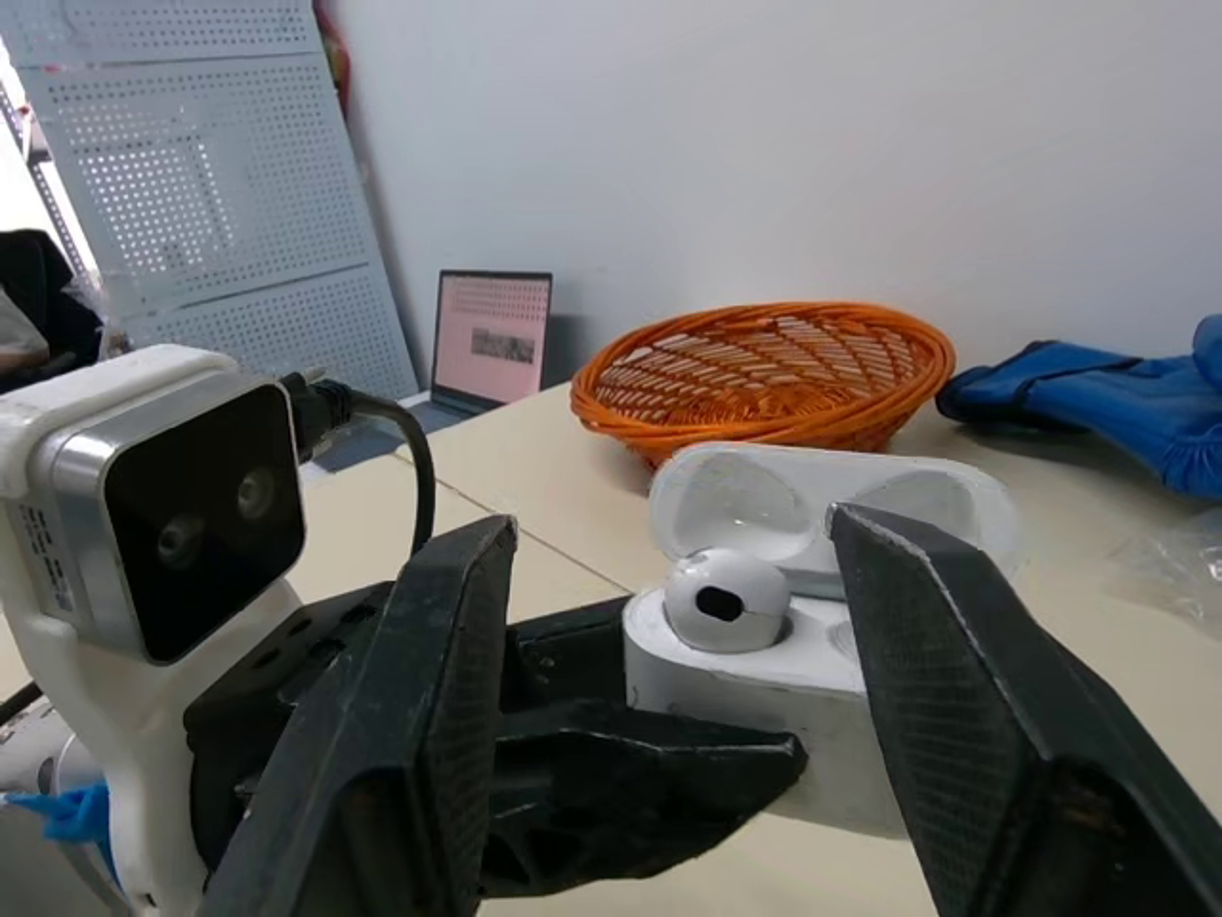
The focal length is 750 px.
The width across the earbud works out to 2 cm.
